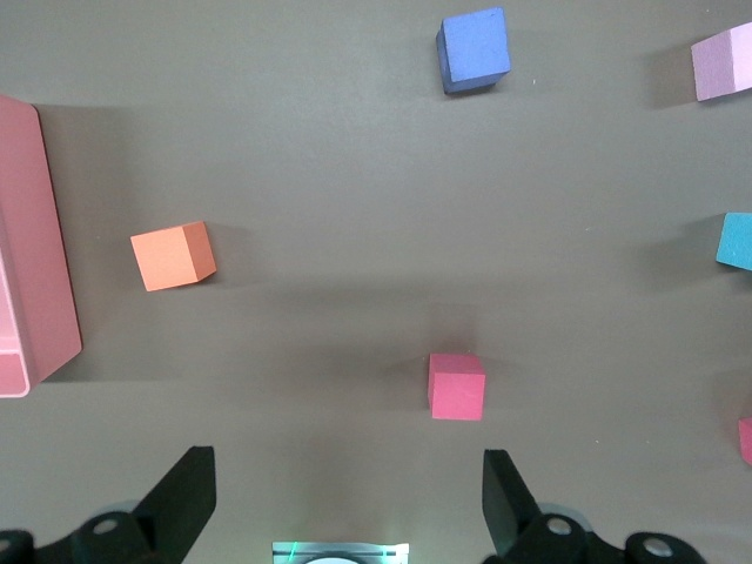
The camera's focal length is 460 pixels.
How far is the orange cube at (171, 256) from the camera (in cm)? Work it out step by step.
Physical span ≈ 8.0 cm
Edge pixels: (139, 264), (211, 248)
Span in pixels = sqrt((211 - 139)^2 + (264 - 248)^2) = 74 px
Distance = focal length * physical span / span in pixels = 460 * 8.0 / 74 = 49.7 cm
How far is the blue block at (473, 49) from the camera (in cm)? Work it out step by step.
Physical span ≈ 6.7 cm
Edge pixels: (439, 56), (507, 44)
Span in pixels = sqrt((507 - 439)^2 + (56 - 44)^2) = 69 px
Distance = focal length * physical span / span in pixels = 460 * 6.7 / 69 = 44.7 cm
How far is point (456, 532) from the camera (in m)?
0.640
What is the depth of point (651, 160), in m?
0.520
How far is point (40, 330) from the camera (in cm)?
50.0
